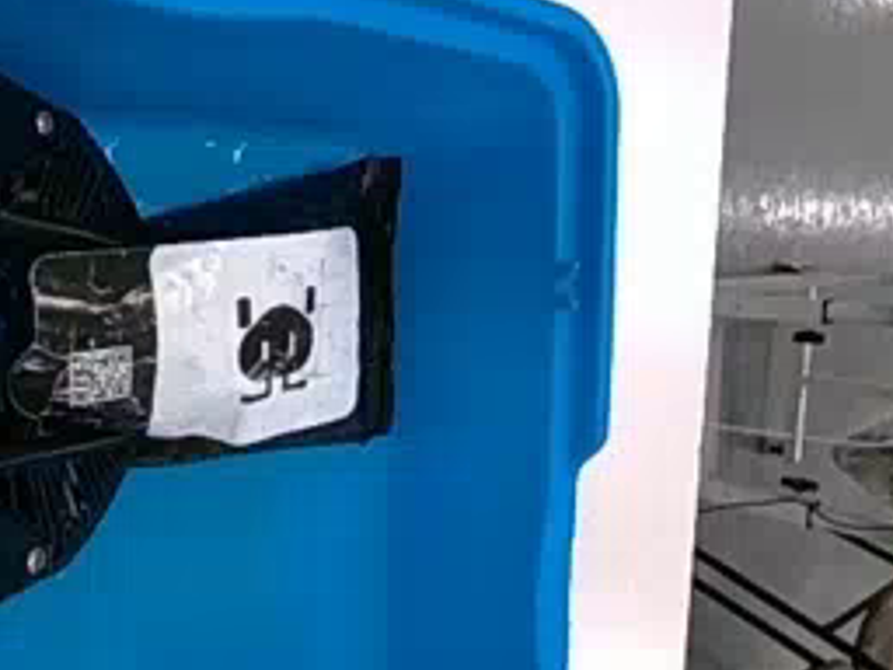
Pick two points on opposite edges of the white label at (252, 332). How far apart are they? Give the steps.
Real size ≈ 5.3 cm
Endpoints: (252, 239), (252, 441)
Size in the image = 441 − 239 = 202 px
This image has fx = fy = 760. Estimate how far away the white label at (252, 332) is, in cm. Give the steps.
Depth = focal length × real size / size in the image = 760 × 5.3 / 202 = 19.9 cm
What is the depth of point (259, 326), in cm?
19.7
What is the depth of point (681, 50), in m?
0.344
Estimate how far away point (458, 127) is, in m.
0.222
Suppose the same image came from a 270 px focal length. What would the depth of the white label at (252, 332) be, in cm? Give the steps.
Depth = focal length × real size / size in the image = 270 × 5.3 / 202 = 7.1 cm
